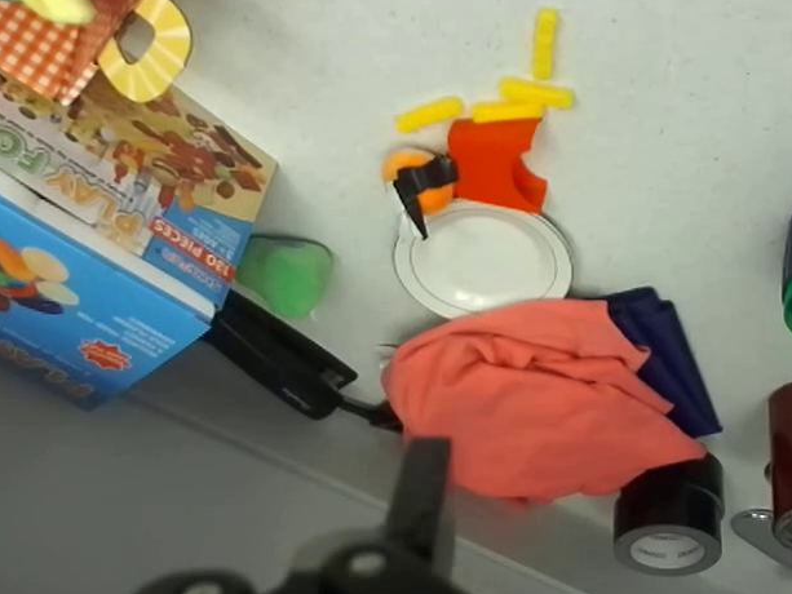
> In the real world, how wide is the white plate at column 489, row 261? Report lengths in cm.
14.9
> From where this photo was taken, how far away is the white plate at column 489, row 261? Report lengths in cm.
80.6
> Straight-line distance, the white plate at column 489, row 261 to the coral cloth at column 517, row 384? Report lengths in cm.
13.0
